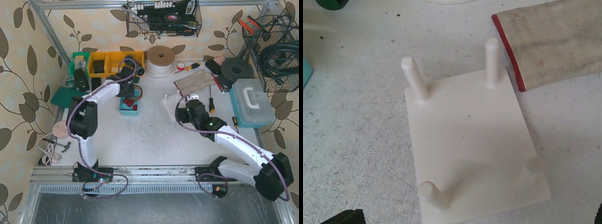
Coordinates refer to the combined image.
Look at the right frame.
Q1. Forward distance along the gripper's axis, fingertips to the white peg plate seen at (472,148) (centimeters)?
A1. 14.3 cm in the pointing direction.

